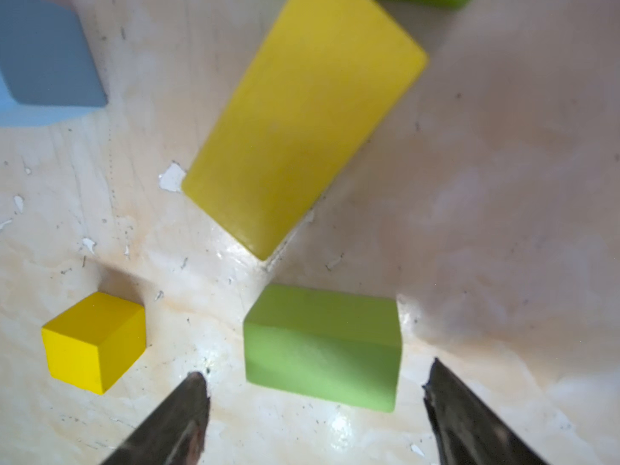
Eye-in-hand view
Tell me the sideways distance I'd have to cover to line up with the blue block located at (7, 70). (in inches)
Maybe 3.3 in to the left.
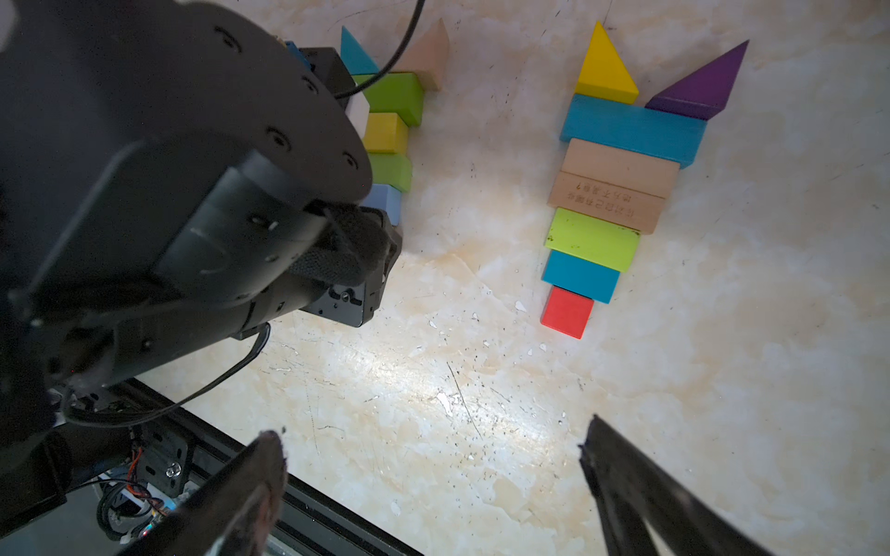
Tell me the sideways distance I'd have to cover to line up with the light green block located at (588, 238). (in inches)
Maybe 4.5 in to the right.
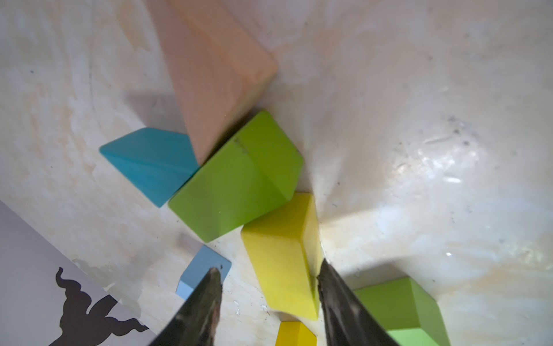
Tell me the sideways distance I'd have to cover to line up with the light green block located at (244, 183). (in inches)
Maybe 0.4 in to the left.
